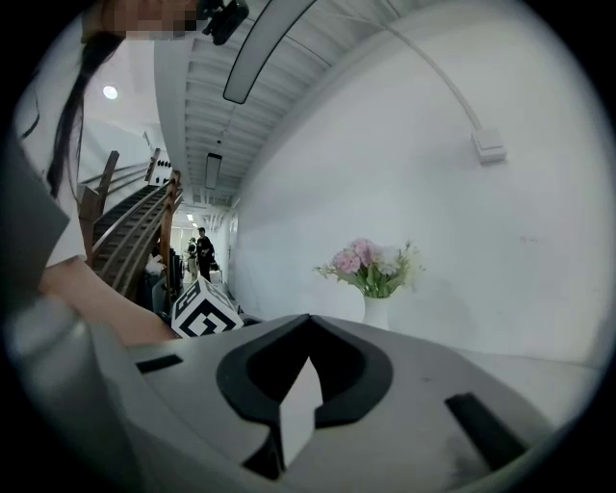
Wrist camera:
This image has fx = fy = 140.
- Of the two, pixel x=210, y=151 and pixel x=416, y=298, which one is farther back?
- pixel x=210, y=151
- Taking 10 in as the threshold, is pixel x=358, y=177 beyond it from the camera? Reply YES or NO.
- YES
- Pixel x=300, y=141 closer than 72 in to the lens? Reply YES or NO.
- YES
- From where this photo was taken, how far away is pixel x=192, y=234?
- 158.9 in
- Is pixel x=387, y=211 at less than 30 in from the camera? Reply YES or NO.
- YES
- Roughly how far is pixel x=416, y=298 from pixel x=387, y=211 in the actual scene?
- 12.8 in
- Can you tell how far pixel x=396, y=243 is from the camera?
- 18.4 in
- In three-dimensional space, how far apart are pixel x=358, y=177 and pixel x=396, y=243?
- 13.2 in
